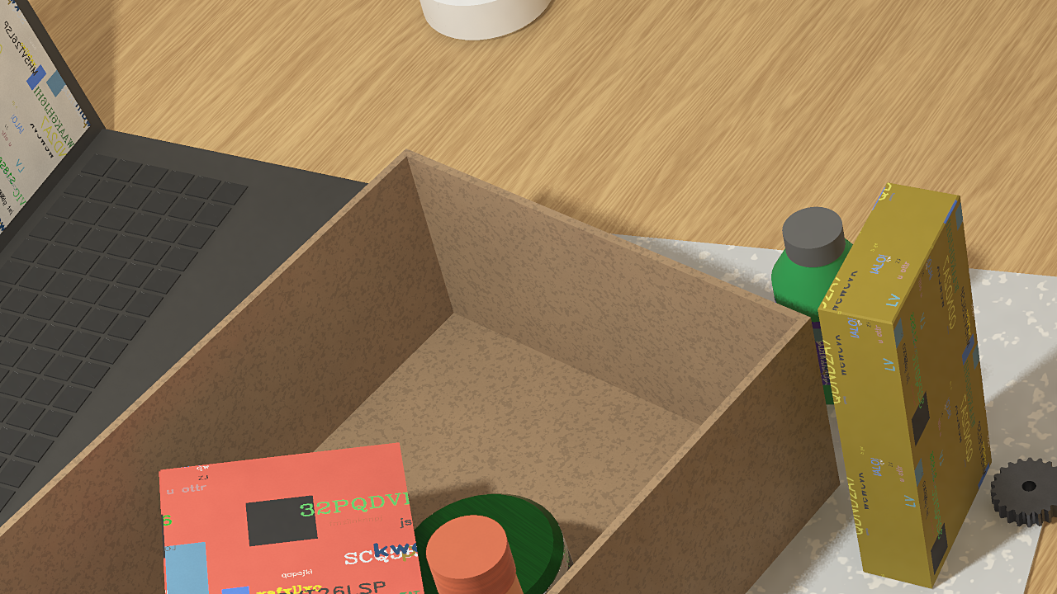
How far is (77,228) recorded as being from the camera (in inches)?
64.86

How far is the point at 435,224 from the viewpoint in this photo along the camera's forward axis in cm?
149.3

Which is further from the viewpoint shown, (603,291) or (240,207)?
(240,207)

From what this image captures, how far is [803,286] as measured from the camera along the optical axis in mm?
1397

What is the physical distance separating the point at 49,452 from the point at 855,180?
18.45 inches

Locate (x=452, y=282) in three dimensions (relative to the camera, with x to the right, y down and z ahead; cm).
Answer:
(-4.1, -0.8, 152.4)

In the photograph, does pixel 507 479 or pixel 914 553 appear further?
pixel 507 479

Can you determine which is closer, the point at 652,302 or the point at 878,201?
the point at 878,201

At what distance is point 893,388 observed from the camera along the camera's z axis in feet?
4.113

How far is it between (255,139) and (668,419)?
372mm

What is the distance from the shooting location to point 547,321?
1.483 metres

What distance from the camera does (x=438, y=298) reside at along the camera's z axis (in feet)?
5.019

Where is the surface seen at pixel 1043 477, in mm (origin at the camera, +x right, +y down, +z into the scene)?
(252, 88, 1373)

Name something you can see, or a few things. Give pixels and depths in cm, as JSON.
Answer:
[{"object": "box", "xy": [907, 382], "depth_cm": 125.6}]

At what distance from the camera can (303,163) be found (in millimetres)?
1670

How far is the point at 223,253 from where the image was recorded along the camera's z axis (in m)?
1.608

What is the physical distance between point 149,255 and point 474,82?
227 millimetres

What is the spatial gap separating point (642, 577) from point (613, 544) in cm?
3.8
